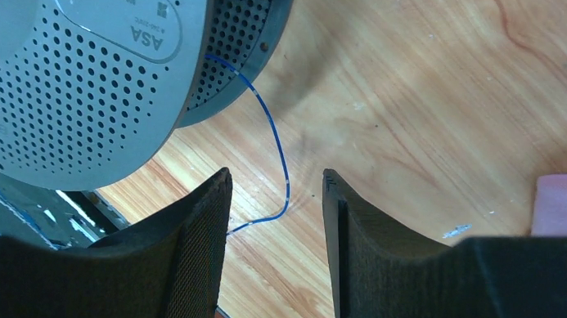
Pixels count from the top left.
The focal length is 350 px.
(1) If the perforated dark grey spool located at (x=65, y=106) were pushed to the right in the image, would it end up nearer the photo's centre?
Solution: yes
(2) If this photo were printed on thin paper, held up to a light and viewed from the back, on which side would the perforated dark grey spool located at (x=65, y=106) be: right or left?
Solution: right
